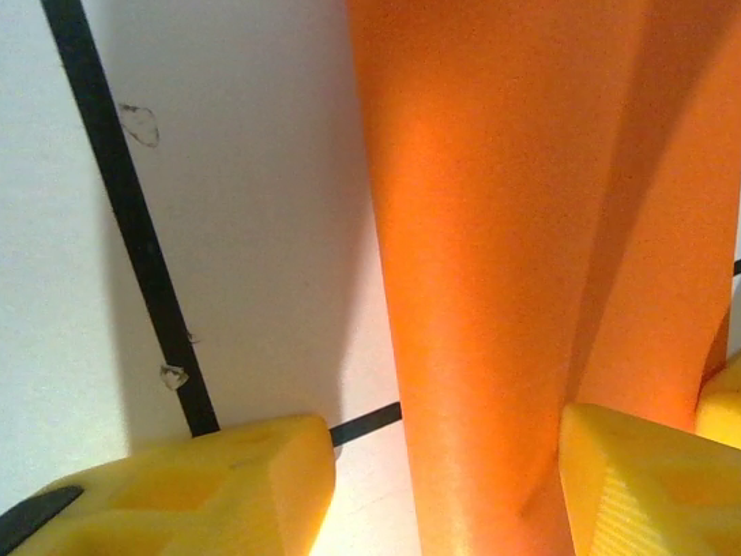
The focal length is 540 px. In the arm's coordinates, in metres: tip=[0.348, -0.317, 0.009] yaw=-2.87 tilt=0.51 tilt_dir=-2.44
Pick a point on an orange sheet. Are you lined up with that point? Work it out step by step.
Orange sheet: at (552, 51)
Going straight down, the gripper lands at: (434, 428)
Offset right in the image ≈ 0.019 m
Offset up in the image ≈ 0.063 m
Image right, in the arm's axes = (cos(yaw), sin(yaw)) = (cos(-2.87), sin(-2.87)) = (-0.963, -0.268)
Image up, in the arm's axes = (-sin(yaw), cos(yaw)) = (0.268, -0.963)
Move = offset right × image right + offset up × image up = 0.019 × (-0.963, -0.268) + 0.063 × (0.268, -0.963) = (-0.001, -0.066) m
Target = tip + move = (0.348, -0.317) + (-0.001, -0.066) = (0.347, -0.383) m
Distance to move = √((-0.001)² + (-0.066)²) = 0.066 m
Lined up (within 0.02 m)? 0.066 ≥ 0.02, so no
